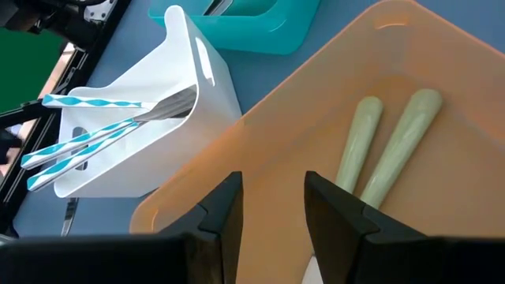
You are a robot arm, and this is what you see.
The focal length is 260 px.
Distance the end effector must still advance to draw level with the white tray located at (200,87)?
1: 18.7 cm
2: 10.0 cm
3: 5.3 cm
2: 10.0 cm
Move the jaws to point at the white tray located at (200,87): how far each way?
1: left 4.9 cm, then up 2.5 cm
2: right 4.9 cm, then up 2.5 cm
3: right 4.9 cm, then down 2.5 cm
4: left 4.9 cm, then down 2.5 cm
1: left 4.9 cm, then up 2.5 cm
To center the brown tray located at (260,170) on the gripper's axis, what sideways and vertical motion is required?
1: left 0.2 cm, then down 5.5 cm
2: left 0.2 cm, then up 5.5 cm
1: left 0.2 cm, then down 5.5 cm
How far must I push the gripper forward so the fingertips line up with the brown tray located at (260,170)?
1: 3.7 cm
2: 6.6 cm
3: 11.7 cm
3: 11.7 cm
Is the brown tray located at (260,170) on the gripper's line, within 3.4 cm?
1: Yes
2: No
2: No
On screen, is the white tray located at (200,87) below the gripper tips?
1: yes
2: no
2: no
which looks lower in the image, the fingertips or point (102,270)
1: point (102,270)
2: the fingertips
1: point (102,270)
